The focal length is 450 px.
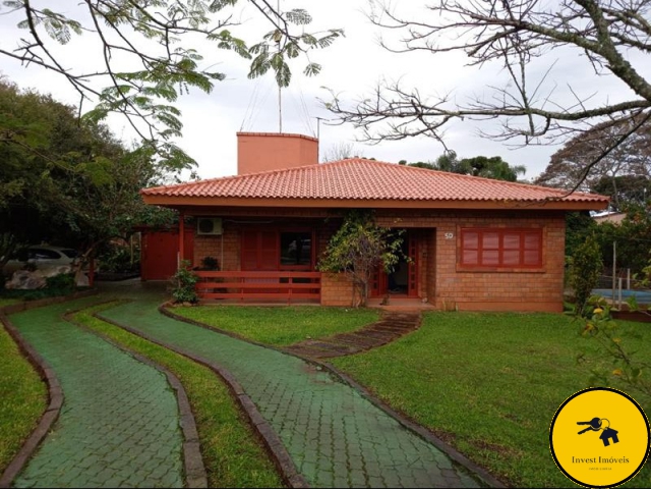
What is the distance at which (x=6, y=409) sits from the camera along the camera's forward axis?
15.0 feet

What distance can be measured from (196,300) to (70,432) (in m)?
8.19

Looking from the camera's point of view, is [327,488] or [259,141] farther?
[259,141]

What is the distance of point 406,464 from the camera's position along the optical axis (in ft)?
11.2

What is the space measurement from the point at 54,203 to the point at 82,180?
1.72 meters

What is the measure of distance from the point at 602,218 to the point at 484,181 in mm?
18507

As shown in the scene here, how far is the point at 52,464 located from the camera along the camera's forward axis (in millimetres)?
3404

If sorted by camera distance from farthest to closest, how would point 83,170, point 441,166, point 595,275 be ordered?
point 441,166
point 595,275
point 83,170

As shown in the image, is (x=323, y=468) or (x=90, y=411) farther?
(x=90, y=411)

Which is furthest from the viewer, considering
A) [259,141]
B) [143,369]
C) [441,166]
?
[441,166]

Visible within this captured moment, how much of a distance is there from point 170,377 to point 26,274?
10.5 meters

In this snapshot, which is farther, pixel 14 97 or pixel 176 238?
pixel 176 238

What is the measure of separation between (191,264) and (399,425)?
34.9 feet

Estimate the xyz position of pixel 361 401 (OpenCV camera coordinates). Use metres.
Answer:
(0.39, 1.71, 4.88)

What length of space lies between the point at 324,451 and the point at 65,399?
307cm

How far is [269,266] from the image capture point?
1396 centimetres

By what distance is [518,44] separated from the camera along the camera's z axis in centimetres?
374

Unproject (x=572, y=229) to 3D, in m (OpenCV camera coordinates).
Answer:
(11.90, -0.71, 21.59)

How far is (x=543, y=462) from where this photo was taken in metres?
3.44

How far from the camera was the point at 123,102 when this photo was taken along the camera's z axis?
12.8 ft

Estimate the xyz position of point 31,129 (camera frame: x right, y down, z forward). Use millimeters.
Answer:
(-2570, -999, 3908)

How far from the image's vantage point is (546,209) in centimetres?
1202

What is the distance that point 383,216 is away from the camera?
1238 cm
